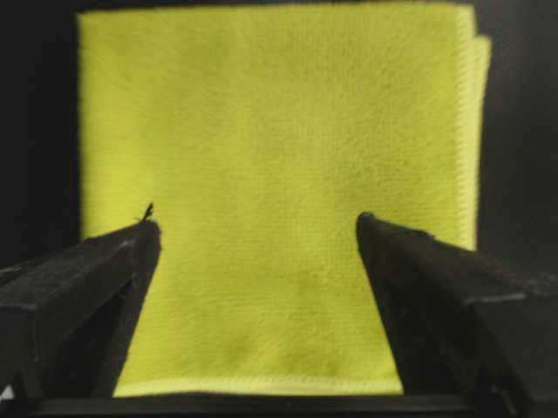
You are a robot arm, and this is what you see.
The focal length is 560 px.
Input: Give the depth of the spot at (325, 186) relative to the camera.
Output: I'd estimate 19.8 centimetres.
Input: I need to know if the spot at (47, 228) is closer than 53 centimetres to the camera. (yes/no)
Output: yes
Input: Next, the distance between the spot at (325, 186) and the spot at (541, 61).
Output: Around 9.7 centimetres, point to point.
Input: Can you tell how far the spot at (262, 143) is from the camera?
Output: 20.0 centimetres or so.
